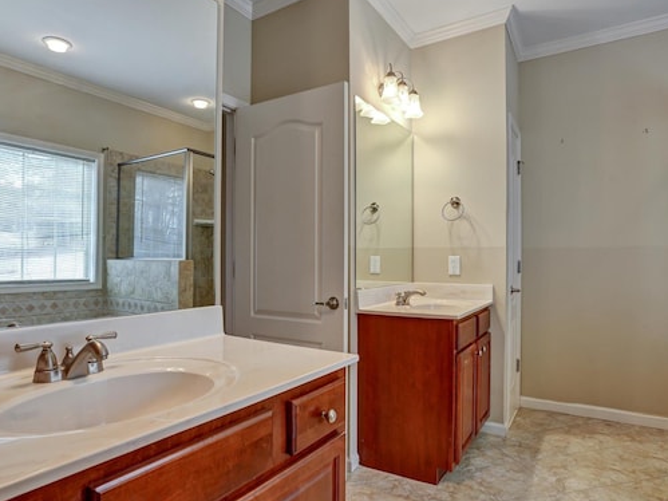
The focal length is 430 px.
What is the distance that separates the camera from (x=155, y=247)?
139 centimetres

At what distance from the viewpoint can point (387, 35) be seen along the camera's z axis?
2.74 m

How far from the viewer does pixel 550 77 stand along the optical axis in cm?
323

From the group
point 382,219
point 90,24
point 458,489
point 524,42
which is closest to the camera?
point 90,24

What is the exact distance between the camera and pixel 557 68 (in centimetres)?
321

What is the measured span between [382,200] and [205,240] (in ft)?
4.46

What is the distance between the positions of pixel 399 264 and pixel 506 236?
0.69 meters

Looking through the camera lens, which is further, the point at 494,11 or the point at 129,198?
the point at 494,11

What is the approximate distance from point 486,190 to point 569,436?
165cm

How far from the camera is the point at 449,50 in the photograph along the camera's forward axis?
2.97 m

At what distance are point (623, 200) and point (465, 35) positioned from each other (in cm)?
157

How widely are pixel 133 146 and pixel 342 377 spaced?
962 mm

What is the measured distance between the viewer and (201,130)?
1.56 meters

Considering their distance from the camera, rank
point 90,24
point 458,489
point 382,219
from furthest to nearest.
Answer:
point 382,219 → point 458,489 → point 90,24

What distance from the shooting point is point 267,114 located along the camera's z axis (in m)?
2.42

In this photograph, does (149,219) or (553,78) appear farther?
(553,78)

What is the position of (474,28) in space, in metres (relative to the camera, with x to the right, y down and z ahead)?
(0.93, -1.47, 2.86)

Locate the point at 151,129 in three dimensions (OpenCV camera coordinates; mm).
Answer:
(-607, -403, 1407)

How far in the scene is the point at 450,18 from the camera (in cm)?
283

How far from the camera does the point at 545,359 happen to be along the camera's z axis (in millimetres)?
3217

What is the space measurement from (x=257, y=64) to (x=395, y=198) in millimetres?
1204

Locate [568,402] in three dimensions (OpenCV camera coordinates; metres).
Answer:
(1.70, 1.10, 3.15)

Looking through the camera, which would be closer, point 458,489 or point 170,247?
point 170,247
